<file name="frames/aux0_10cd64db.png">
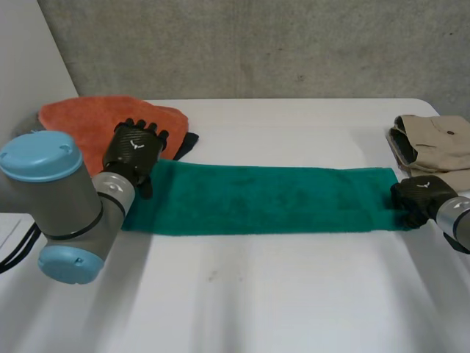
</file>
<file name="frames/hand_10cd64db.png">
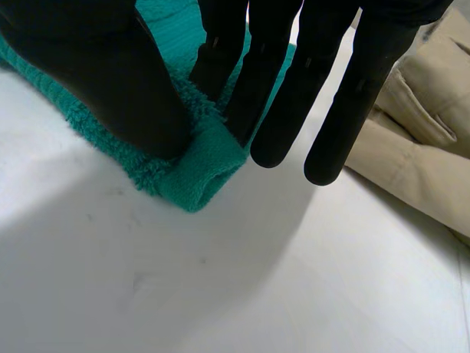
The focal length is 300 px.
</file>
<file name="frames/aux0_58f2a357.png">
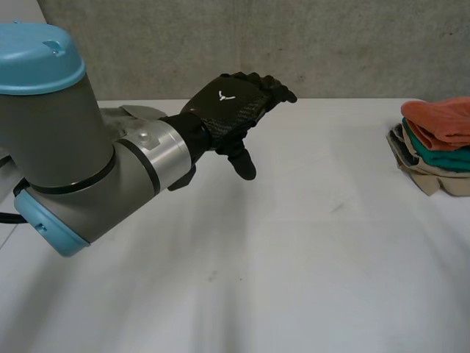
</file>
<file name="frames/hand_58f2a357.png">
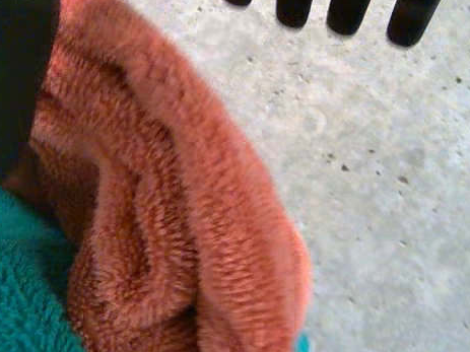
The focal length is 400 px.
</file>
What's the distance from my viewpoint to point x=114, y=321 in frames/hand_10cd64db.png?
~8.5 centimeters
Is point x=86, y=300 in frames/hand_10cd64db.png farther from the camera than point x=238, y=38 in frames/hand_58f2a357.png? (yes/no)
No
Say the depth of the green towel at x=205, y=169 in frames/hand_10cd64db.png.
~10.2 centimeters
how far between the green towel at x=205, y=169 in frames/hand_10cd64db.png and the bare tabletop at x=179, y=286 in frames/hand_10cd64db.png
~4.0 centimeters
